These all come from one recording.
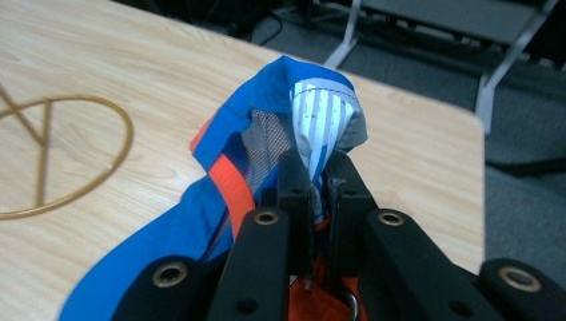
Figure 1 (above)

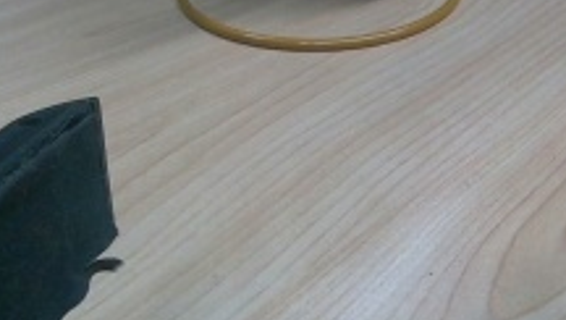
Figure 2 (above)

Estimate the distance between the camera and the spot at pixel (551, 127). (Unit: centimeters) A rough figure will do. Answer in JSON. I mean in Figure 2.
{"result_cm": 20}

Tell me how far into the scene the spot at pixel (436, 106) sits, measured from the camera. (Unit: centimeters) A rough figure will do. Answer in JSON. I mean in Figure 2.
{"result_cm": 22}

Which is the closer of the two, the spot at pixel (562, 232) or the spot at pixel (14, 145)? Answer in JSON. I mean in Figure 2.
{"result": "spot at pixel (14, 145)"}

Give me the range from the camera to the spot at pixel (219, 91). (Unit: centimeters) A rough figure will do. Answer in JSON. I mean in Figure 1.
{"result_cm": 36}

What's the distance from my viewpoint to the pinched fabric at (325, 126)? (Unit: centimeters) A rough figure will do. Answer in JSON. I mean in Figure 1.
{"result_cm": 10}

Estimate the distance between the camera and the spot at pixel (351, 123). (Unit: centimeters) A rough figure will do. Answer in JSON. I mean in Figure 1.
{"result_cm": 10}

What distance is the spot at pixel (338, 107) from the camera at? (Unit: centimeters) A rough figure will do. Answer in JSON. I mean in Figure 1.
{"result_cm": 10}

